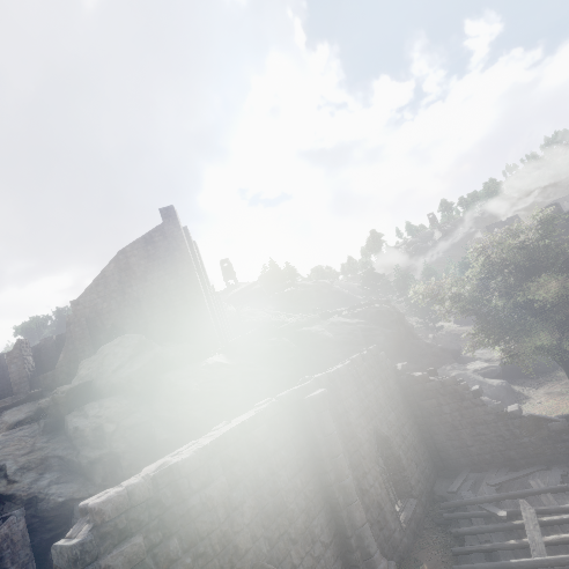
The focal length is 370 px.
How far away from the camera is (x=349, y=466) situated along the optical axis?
39.1 ft

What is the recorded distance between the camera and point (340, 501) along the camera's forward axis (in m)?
10.9

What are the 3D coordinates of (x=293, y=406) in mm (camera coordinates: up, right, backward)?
(-3718, 209, -11228)

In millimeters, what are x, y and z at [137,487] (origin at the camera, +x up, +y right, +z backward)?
(-3699, -2695, -6507)

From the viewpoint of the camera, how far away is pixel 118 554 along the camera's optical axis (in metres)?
5.90

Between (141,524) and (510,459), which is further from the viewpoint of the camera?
(510,459)

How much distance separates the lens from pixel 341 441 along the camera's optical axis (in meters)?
12.8

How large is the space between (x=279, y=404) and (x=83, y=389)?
16.9 meters

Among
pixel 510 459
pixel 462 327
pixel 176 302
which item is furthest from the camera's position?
pixel 462 327

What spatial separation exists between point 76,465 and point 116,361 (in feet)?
20.5

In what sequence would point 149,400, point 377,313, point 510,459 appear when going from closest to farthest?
point 510,459, point 149,400, point 377,313

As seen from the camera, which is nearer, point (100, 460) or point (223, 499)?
point (223, 499)

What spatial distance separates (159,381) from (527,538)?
17.6 metres

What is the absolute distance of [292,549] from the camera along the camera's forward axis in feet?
29.7

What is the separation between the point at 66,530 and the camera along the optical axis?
16.8 m

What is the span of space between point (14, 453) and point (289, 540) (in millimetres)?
17850

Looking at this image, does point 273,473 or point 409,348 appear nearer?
point 273,473

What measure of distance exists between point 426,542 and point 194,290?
21.6 meters

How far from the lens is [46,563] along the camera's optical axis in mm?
16626

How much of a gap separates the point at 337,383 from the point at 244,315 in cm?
4153

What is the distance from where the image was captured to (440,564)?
40.9 feet

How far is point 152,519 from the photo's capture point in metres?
6.57

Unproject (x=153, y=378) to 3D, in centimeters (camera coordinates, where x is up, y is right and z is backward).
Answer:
(-576, -801, -2177)
